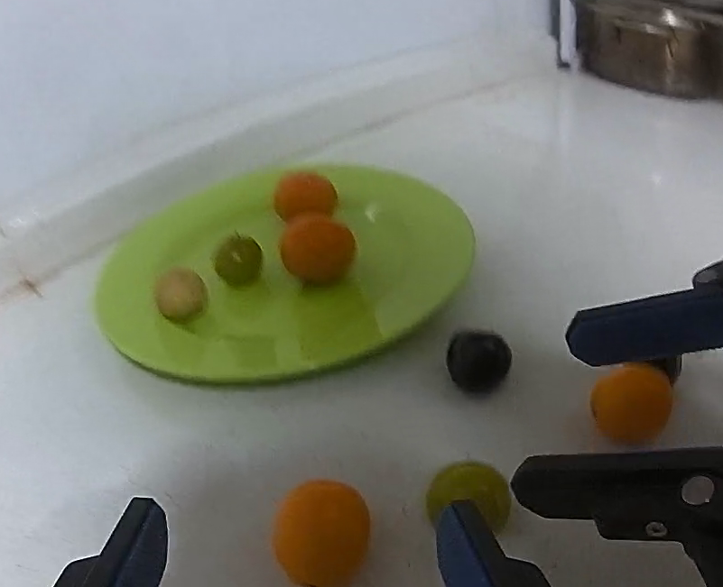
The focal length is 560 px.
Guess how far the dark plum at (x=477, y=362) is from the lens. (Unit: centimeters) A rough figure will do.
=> 22 centimeters
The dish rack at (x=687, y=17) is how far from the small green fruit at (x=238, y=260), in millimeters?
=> 625 millimeters
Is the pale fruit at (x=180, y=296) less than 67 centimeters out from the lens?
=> Yes
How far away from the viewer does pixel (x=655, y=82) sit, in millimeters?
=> 605 millimeters
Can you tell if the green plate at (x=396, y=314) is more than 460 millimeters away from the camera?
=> No
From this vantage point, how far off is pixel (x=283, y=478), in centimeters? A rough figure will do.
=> 21 centimeters
